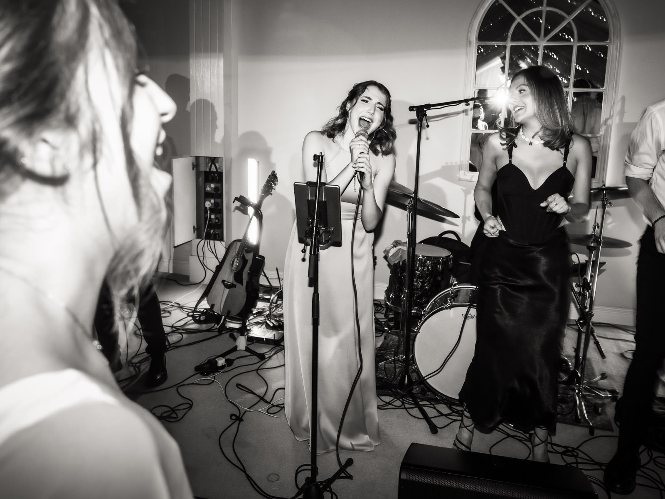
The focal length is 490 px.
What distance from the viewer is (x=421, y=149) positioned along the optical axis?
5.69 m

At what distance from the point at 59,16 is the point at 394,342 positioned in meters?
4.33

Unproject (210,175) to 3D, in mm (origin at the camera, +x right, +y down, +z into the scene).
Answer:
(-1526, -927, 6160)

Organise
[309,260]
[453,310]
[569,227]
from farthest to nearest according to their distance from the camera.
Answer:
1. [569,227]
2. [453,310]
3. [309,260]

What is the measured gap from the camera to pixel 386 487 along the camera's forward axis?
2.56m

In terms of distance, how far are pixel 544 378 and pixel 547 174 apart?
102 centimetres

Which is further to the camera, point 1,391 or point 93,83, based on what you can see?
point 93,83

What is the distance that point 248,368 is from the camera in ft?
13.1

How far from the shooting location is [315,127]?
5915 mm

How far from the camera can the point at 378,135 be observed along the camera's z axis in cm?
278

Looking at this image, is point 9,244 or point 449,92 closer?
point 9,244

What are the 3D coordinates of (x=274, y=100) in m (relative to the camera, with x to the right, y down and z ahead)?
(-0.71, -1.82, 6.06)

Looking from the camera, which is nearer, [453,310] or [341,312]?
[341,312]

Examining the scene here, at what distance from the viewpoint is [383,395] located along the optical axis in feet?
11.9

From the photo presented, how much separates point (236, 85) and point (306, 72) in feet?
3.11

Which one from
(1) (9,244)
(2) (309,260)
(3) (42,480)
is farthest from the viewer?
(2) (309,260)

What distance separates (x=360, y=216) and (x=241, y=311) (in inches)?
84.2

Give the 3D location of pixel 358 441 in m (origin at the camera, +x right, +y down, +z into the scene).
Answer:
(0.15, 1.12, 2.89)

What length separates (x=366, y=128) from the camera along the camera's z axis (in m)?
2.45

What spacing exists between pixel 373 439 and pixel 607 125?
414 centimetres

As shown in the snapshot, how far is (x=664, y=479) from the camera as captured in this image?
271 cm

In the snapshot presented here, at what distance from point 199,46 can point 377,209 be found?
4.37 metres

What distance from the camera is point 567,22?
17.0 feet
